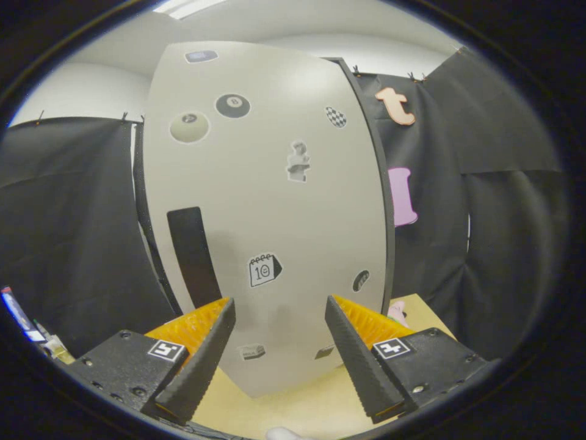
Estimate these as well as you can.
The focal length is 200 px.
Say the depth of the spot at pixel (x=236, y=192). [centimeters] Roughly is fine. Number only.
19
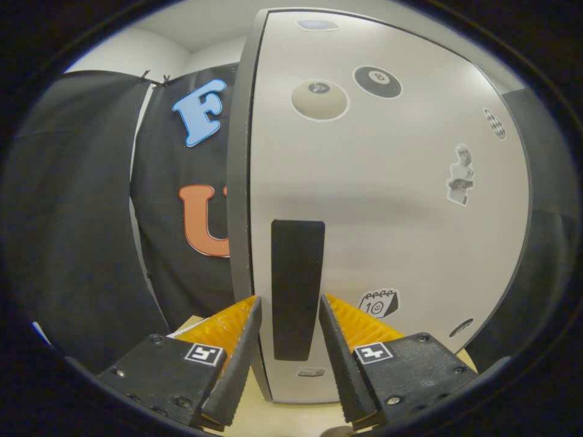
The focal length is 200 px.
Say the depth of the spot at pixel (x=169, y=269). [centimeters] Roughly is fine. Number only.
79
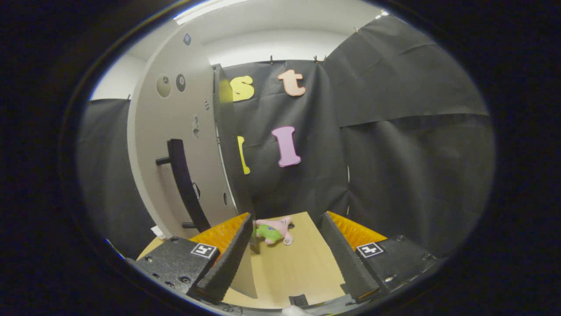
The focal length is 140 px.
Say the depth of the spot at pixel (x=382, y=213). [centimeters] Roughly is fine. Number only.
61
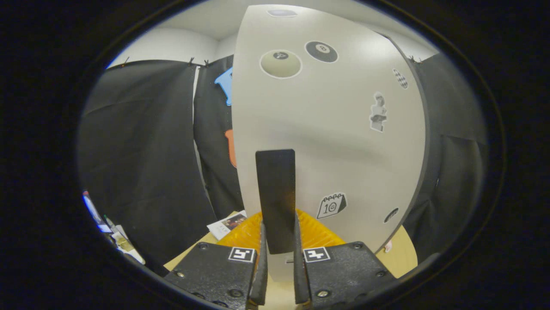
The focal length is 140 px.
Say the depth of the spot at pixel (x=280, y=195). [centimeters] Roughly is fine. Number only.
13
